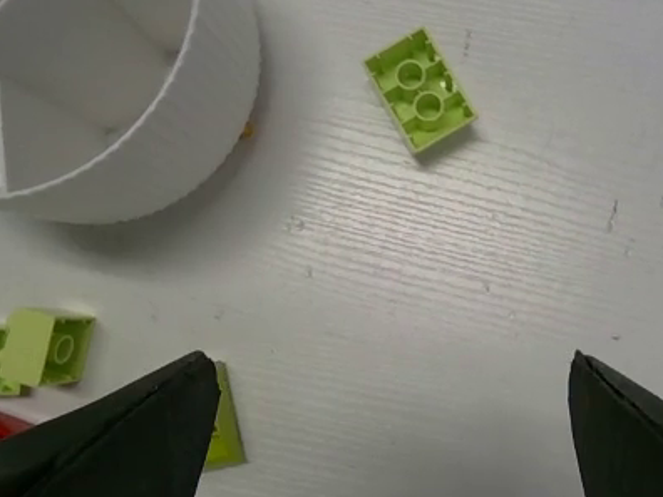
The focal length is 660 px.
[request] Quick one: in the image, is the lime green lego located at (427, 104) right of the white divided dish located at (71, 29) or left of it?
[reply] Right.
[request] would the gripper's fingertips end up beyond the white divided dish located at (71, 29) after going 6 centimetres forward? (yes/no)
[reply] No.
